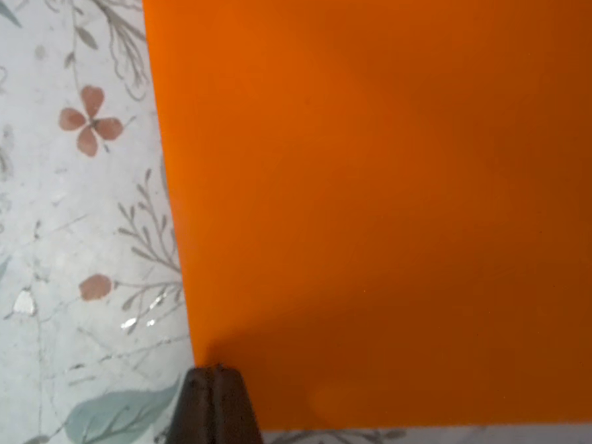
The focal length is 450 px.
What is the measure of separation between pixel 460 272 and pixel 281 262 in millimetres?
35

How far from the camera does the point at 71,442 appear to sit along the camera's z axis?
10.9 cm

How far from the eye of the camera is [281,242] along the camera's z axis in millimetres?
97

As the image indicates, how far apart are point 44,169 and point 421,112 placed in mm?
83

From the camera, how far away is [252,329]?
0.101 m

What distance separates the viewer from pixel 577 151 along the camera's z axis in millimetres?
93

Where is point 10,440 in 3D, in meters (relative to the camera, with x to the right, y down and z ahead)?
(-0.072, 0.051, 0.110)

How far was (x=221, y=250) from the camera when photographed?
0.098 metres

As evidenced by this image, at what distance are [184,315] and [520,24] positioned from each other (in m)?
0.088

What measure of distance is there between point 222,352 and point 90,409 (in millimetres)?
36

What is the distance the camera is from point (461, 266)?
98 mm

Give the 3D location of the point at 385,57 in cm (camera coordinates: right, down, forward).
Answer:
(1.7, -3.1, 8.9)

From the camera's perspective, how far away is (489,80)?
9.0cm

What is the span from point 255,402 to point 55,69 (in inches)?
3.26

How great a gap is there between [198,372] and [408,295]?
0.045 meters

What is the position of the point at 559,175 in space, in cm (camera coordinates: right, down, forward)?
(4.8, -0.9, 9.4)

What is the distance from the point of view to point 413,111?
0.091 meters

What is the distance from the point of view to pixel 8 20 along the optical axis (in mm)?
87
